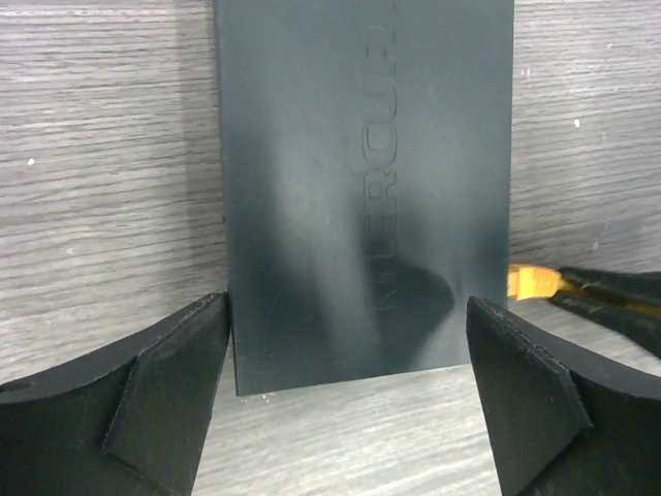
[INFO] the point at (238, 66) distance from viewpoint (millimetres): 132
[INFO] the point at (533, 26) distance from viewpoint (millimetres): 178
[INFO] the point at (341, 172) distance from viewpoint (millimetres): 141
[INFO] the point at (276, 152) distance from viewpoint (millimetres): 137
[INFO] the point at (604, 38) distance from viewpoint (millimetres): 186
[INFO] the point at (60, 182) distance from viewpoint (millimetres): 148
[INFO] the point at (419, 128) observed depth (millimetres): 146
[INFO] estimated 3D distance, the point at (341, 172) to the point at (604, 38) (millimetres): 141
